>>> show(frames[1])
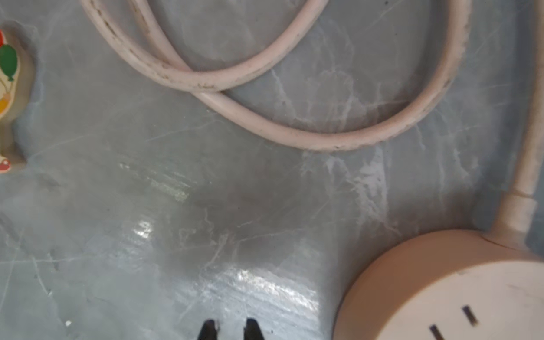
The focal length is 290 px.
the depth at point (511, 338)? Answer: 4.5in
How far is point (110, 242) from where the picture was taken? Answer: 4.9in
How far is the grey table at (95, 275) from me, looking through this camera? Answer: 4.9in
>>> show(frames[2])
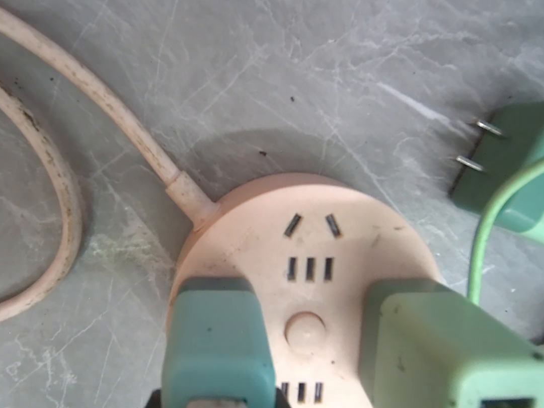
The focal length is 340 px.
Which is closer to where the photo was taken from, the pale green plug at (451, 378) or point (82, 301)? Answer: the pale green plug at (451, 378)
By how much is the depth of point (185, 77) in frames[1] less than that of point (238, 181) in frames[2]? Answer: 1.4in
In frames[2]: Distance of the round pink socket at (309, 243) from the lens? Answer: 4.6in
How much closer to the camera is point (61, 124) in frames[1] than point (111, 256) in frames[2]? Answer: 0.8in
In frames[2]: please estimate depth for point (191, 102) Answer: 5.1in
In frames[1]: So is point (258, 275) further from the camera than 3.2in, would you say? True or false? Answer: true
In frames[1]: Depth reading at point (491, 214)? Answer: 5.5in
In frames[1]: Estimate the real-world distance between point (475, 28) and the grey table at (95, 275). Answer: 7.4in
